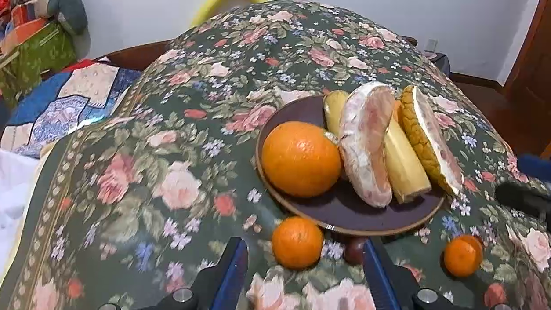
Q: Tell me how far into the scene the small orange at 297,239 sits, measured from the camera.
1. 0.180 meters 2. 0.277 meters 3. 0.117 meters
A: 1. 0.180 meters
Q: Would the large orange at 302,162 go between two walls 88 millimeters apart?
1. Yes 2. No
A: 1. Yes
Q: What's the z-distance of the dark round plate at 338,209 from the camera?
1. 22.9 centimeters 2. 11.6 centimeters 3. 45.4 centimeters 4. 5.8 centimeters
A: 1. 22.9 centimeters
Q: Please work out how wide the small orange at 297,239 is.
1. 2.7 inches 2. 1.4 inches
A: 2. 1.4 inches
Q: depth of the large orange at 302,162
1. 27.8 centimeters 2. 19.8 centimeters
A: 2. 19.8 centimeters
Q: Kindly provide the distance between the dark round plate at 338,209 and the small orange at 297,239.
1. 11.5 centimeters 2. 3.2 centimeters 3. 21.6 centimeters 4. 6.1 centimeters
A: 4. 6.1 centimeters
